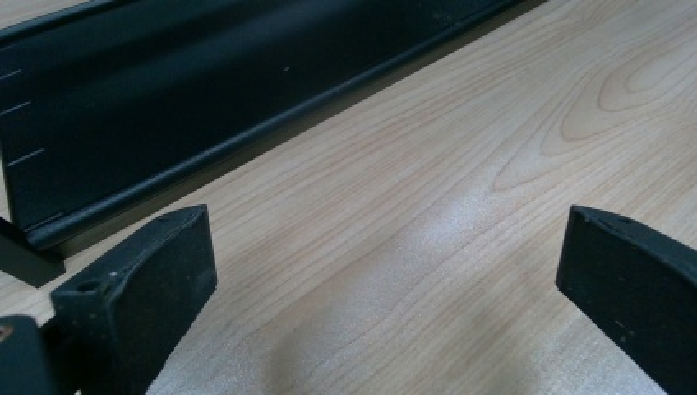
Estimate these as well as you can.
### What's the depth to the point at (627,170)?
around 21.0 centimeters

### What is the Euclidean distance between the point at (370,101) and the point at (518,51)?
around 13.3 centimeters

### I'd like the distance from the camera to the point at (546,188).
around 20.4 centimeters

### What's the distance from my viewpoint to the point at (145,329)?
around 6.6 centimeters

### is the camera less than 5.3 centimeters away from the point at (188,274)
Answer yes or no.
no

### Estimate, in the real 3D scene, the distance from the point at (546,188) to the point at (324,137).
around 13.9 centimeters

### I'd like the distance from the camera to the point at (518,51).
around 28.6 centimeters

### For this image, determine the depth of the point at (324,137).
around 23.8 centimeters

